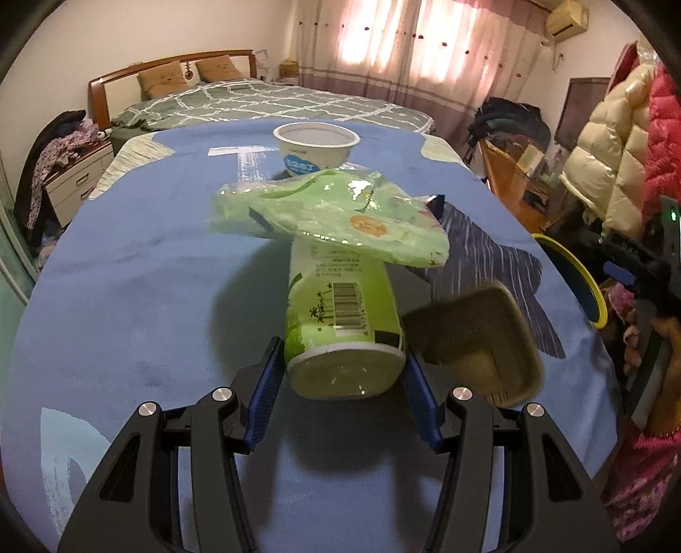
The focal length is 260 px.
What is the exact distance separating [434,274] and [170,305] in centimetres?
19.6

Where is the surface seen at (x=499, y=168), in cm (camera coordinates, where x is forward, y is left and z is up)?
(115.6, -89.9, 62.3)

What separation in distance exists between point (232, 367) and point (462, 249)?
21.7cm

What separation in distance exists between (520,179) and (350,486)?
1618mm

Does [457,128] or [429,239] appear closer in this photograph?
[429,239]

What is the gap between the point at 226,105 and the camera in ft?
4.299

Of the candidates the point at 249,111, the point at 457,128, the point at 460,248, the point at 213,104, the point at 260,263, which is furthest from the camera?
the point at 457,128

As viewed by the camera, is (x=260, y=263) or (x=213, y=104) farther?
(x=213, y=104)

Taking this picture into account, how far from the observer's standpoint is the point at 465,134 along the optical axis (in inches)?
89.15

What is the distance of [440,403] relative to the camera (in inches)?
2.80

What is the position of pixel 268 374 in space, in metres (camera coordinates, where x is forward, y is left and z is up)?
(0.088, 0.025, -0.034)

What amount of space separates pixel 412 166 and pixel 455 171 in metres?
0.088

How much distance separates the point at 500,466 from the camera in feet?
0.332

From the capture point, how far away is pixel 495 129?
1.686 metres

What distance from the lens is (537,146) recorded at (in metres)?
1.419

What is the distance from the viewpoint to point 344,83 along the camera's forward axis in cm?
247.9

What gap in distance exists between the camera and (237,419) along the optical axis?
67 mm

